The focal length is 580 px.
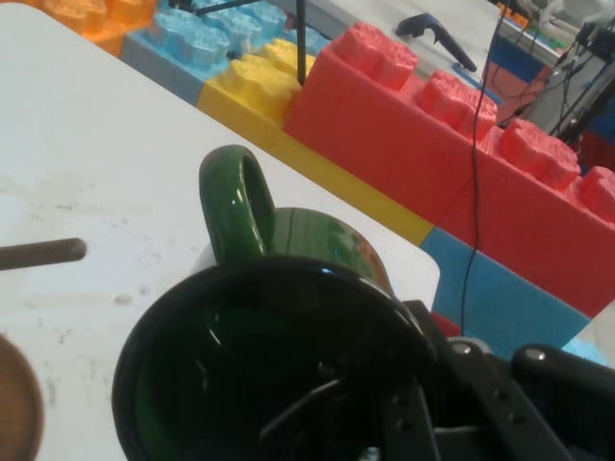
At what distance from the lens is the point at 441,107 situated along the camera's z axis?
87.3cm

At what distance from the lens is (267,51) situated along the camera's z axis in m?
1.064

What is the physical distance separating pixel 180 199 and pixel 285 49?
633 millimetres

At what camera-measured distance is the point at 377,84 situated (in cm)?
87.0

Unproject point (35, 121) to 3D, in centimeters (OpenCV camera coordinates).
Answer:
(-25.0, -9.9, 53.7)

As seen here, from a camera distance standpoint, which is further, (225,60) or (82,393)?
(225,60)

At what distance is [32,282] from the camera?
0.411m

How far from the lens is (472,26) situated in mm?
1805

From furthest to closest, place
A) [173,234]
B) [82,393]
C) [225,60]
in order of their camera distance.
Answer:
[225,60] > [173,234] > [82,393]

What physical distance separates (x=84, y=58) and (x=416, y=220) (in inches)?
21.64

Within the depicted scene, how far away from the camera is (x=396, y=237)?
2.207 ft

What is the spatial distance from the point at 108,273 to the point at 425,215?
1.984 ft

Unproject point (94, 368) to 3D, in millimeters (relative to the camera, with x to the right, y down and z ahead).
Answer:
(-140, 91, 384)

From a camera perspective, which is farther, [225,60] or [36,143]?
[225,60]

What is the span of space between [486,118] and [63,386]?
71.9 centimetres

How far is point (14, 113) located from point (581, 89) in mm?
1676

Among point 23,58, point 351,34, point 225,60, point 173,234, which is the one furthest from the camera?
point 225,60

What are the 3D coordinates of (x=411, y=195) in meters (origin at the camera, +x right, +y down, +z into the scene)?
(0.166, -0.055, 0.930)

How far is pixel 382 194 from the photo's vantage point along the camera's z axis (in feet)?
3.091

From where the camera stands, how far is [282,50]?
3.562 ft

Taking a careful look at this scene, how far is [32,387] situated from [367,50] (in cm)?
68.0

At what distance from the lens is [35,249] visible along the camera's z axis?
0.737ft

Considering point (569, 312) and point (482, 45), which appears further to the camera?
point (482, 45)
